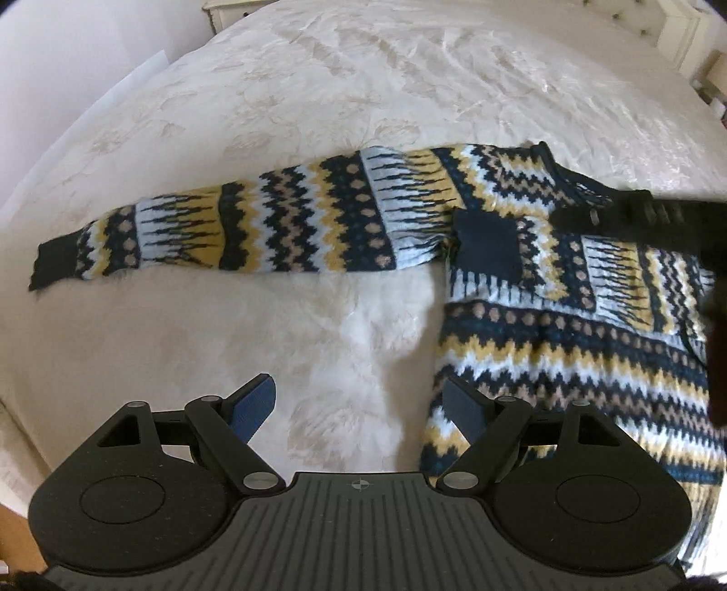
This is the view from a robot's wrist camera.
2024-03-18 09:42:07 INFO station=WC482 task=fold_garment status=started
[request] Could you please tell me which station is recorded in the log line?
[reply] The station recorded in the log line is WC482.
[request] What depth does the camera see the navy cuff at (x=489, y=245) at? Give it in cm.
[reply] 27.3 centimeters.
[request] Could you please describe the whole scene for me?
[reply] A knitted garment with navy, yellow and pale blue patterned bands lies on a pale, textured bedspread. One of its sleeves is stretched out to the left, while the other is folded across the body. Black gripper parts are visible along the bottom of the view, and a blurry dark shape is at the right.
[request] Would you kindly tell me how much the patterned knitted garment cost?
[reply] I'm sorry, but the photo doesn't show what the garment cost.
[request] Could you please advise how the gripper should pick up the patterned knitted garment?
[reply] Gently, without snagging the knit.
